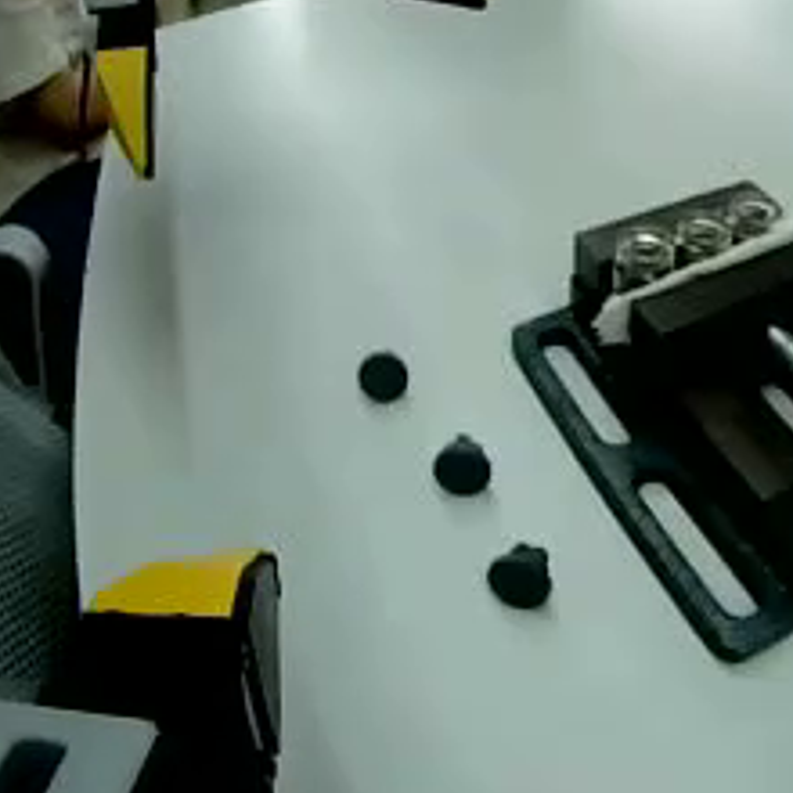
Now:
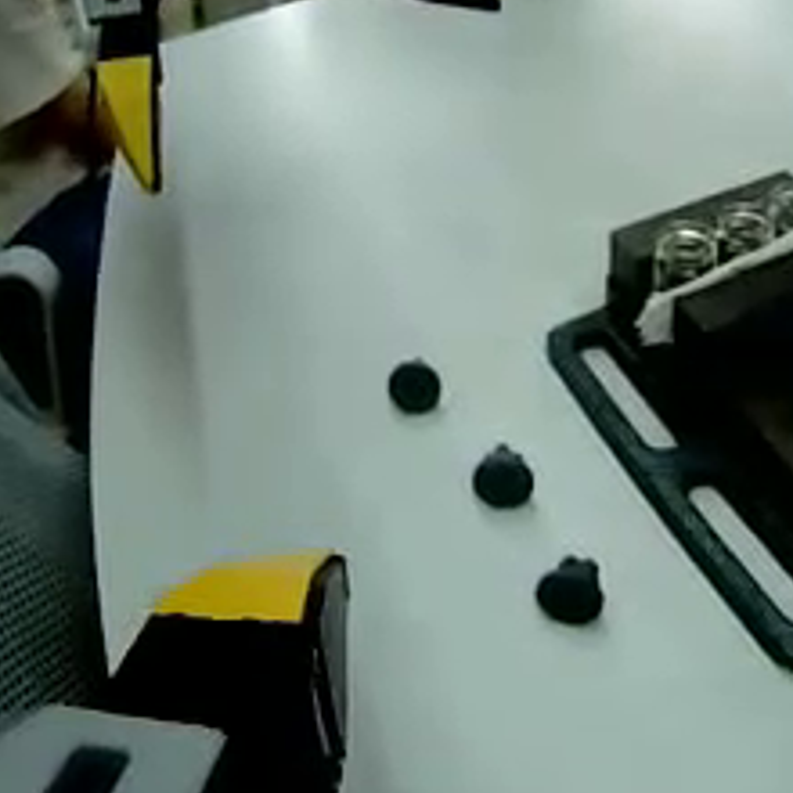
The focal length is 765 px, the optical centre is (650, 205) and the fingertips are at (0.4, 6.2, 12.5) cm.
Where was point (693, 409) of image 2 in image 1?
[647, 407]
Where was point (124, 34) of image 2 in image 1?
[121, 24]
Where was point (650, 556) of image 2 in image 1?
[599, 547]
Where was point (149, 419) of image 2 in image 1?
[136, 401]
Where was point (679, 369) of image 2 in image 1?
[635, 368]
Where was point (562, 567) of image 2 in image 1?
[513, 553]
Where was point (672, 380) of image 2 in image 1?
[627, 379]
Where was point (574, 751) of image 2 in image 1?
[520, 731]
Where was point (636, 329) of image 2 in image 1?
[594, 329]
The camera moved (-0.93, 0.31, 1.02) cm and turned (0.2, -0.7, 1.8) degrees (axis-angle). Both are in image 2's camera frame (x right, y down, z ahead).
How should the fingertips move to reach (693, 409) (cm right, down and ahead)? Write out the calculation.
Same point in image 1: (647, 407)
Lens distortion: small
Corrected for the turn = (647, 407) rotated by (-0.2, 0.7, -1.8) degrees = (663, 410)
Parallax in x = 663 - 693 = -30 px
Pixels from centre = 663 - 650 = 13 px
Depth = (focal length * move right - pixels from centre * move ahead) / parallax = (765 * (-0.93) - 13 * 1.02) / (-30) = (-711.45 - 13.26) / (-30) = -724.71 / (-30) = 24.2 cm
Right of the camera ≈ 1.4 cm
Down from the camera ≈ 6.6 cm
Offset = (right, down, depth) - fingertips = (1.4, 6.6, 24.2) - (0.4, 6.2, 12.5) = (1.0, 0.4, 11.7) cm
Would closing now pinch that exact spot? no
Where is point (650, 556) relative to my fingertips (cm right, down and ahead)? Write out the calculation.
Same point in image 1: (599, 547)
Lens distortion: too large to triangulate
Depth ≈ 21.0 cm
Right of the camera ≈ 0.0 cm
Down from the camera ≈ 10.4 cm
Offset = (right, down, depth) - fingertips = (0.0, 10.4, 21.0) - (0.4, 6.2, 12.5) = (-0.4, 4.2, 8.5) cm
Would closing now pinch that exact spot? no
